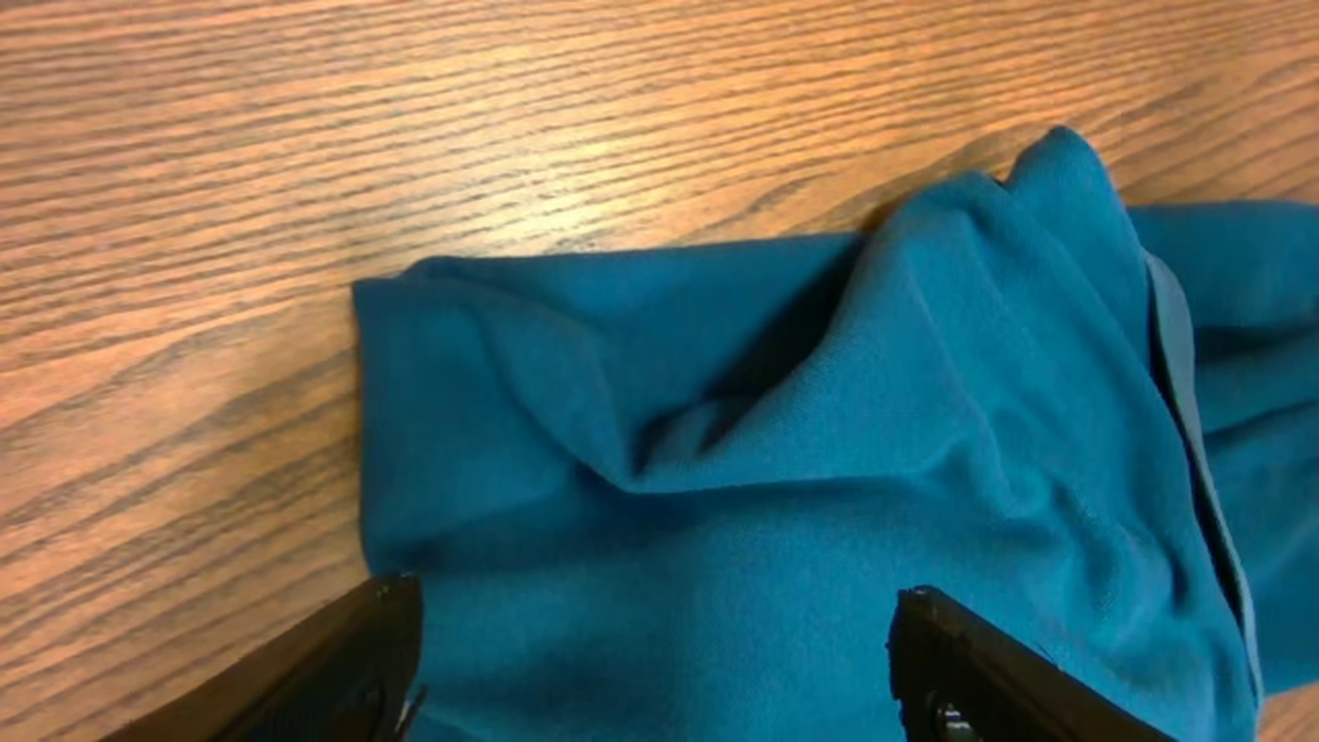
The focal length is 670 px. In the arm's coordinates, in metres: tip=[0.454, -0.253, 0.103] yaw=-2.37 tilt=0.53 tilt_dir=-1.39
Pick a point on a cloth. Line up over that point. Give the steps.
Cloth: at (707, 442)
Going straight down, the gripper lands at: (561, 495)
Offset right in the picture ≈ 0.038 m
Offset up in the picture ≈ 0.013 m
Picture right, in the arm's axes = (cos(yaw), sin(yaw)) = (cos(-2.37), sin(-2.37)) = (-0.717, -0.697)
Picture up, in the arm's axes = (-sin(yaw), cos(yaw)) = (0.697, -0.717)
Move = offset right × picture right + offset up × picture up = 0.038 × (-0.717, -0.697) + 0.013 × (0.697, -0.717) = (-0.018, -0.036) m
New position = tip + move = (0.454, -0.253) + (-0.018, -0.036) = (0.436, -0.289) m
Distance to move = √((-0.018)² + (-0.036)²) = 0.040 m
Lined up already (within 0.02 m)? 0.040 ≥ 0.02, so no
